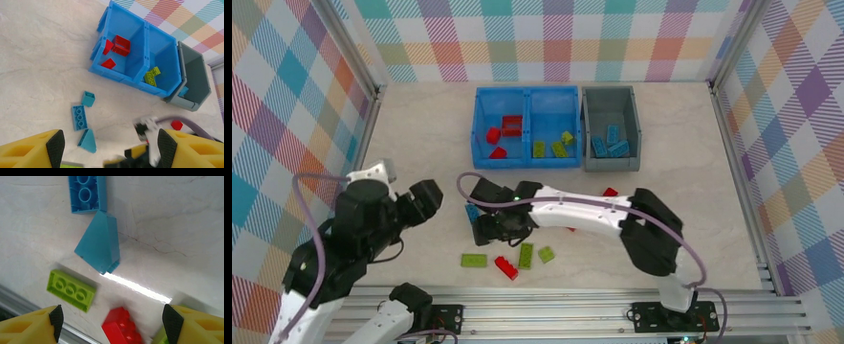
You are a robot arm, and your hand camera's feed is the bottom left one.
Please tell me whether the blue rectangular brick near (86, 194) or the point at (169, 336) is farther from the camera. blue rectangular brick near (86, 194)
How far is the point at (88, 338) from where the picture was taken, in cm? 19.7
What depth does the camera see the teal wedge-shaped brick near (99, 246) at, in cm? 12.6
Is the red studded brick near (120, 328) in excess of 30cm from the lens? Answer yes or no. No
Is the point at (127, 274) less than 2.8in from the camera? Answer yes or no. No
